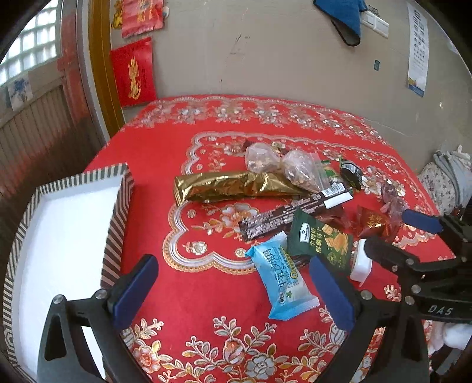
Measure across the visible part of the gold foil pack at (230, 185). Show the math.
Actual size ≈ 14.3 cm
Edge pixels: (173, 190), (289, 181)
Size in pixels = √((289 - 173)² + (190 - 181)²) = 116 px
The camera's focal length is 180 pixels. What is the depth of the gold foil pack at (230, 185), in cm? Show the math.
Depth = focal length × actual size / size in pixels = 180 × 14.3 / 116 = 22.2 cm
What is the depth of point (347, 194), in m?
0.188
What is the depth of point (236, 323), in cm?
13.6
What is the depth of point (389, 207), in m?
0.209
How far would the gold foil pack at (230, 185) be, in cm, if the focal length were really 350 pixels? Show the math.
Depth = focal length × actual size / size in pixels = 350 × 14.3 / 116 = 43.1 cm
